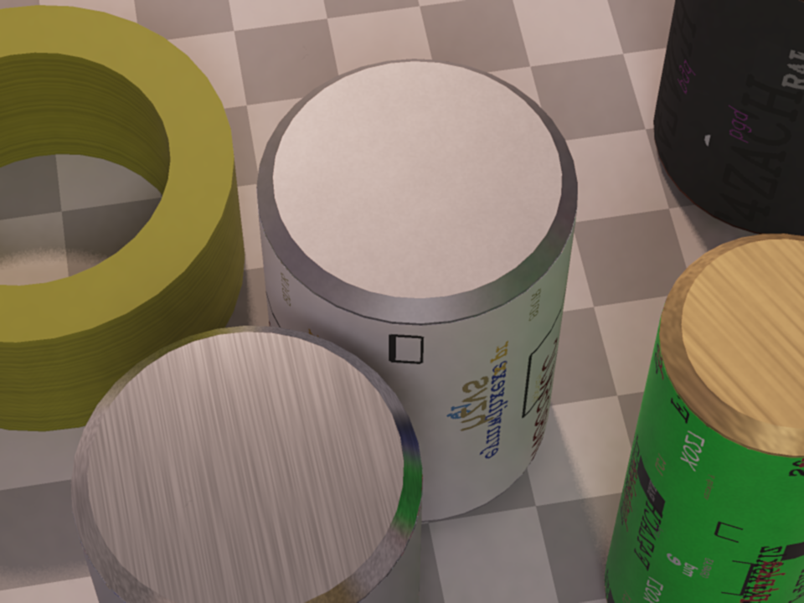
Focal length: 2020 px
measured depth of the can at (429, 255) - 0.450 meters.
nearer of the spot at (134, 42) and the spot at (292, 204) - The spot at (292, 204).
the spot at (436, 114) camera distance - 0.471 meters.
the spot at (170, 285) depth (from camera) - 0.520 meters.
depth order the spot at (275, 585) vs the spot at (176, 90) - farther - The spot at (176, 90).
